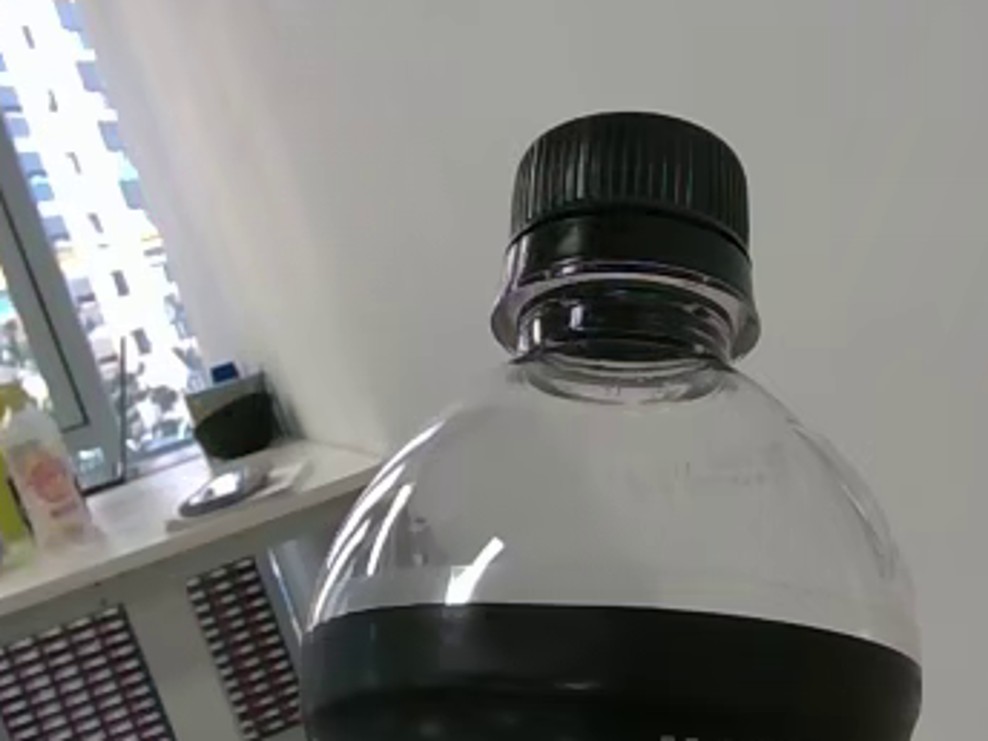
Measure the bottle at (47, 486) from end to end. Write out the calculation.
True size ~ 17.9 cm
Edges: (15, 404), (69, 540)
Size in pixels = sqrt((69 - 15)**2 + (540 - 404)**2) = 146 px
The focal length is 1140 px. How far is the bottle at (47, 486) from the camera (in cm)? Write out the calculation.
Depth = focal length * true size / size in pixels = 1140 * 17.9 / 146 = 139.8 cm
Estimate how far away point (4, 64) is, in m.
2.955
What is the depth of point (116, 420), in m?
3.184
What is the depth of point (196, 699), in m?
1.367
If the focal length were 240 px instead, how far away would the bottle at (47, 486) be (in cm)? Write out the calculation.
Depth = focal length * true size / size in pixels = 240 * 17.9 / 146 = 29.4 cm
